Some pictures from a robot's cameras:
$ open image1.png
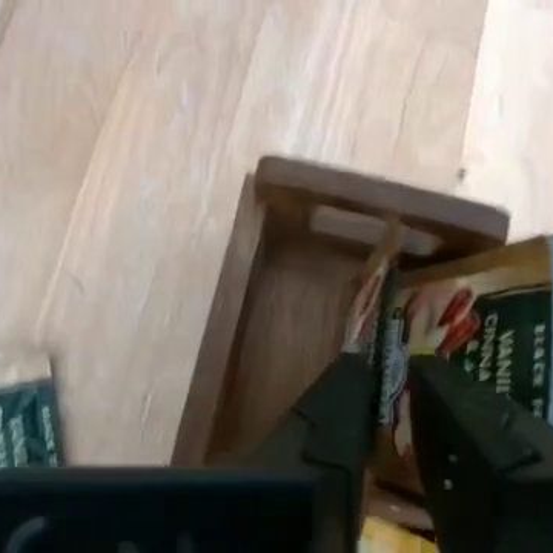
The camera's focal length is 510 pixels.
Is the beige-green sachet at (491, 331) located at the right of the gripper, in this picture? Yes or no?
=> yes
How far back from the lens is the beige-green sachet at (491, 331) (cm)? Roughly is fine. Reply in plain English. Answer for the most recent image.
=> Roughly 13 cm.
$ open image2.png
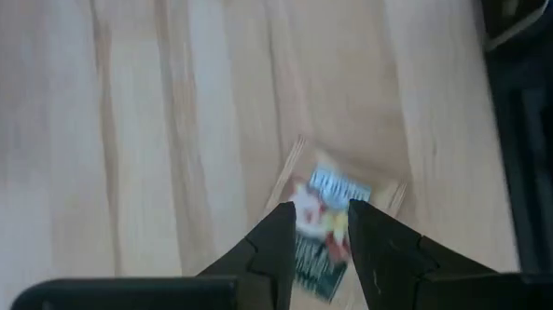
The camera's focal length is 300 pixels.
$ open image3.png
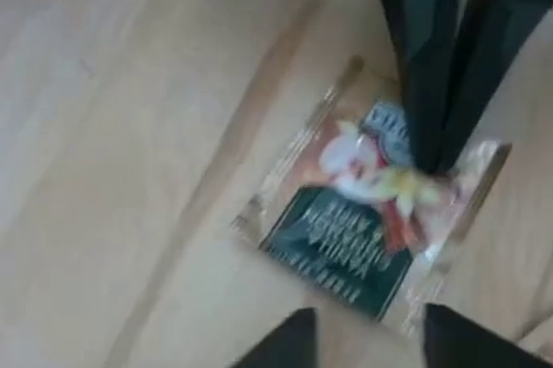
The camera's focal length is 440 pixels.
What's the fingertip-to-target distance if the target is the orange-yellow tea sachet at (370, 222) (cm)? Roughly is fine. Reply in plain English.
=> The orange-yellow tea sachet at (370, 222) is 5 cm away.
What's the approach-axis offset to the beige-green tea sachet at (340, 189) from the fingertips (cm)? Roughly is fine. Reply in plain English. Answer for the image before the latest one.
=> 6 cm ahead.
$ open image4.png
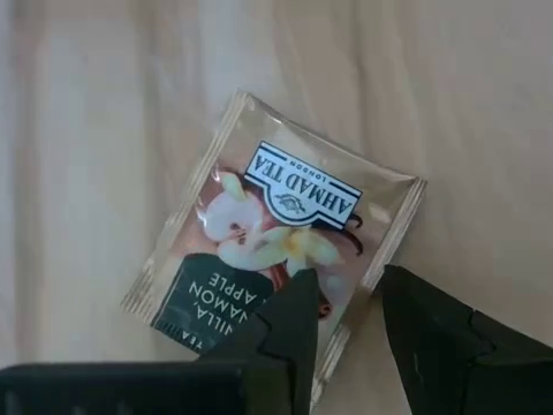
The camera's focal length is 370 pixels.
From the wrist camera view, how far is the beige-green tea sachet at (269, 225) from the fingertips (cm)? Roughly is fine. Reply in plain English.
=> 3 cm in a straight line.
